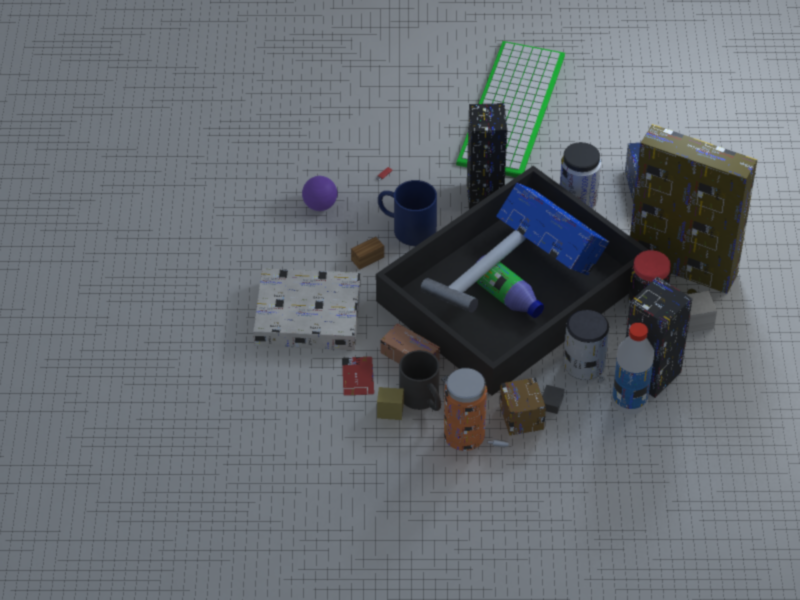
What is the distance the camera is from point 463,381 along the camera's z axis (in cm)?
359.6

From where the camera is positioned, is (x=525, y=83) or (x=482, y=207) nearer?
(x=482, y=207)

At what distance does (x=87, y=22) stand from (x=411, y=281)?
97.3cm

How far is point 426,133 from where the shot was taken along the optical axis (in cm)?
419.5

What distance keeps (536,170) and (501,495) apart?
70.1 centimetres

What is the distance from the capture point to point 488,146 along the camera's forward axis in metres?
3.931

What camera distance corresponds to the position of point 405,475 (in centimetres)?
365.2

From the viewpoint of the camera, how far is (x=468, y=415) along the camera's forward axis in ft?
11.827

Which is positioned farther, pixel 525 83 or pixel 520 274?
pixel 525 83

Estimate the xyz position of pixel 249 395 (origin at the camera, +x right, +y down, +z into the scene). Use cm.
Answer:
(-26.3, 16.7, 376.7)

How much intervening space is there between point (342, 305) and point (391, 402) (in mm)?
243

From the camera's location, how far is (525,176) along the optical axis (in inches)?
157.98

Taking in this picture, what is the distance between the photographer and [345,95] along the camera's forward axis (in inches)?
167.95

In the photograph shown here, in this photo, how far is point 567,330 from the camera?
3.725m

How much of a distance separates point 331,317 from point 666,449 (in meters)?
0.637

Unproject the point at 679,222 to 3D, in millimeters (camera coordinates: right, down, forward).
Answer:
(499, -138, 3845)

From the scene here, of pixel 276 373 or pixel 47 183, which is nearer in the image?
pixel 276 373
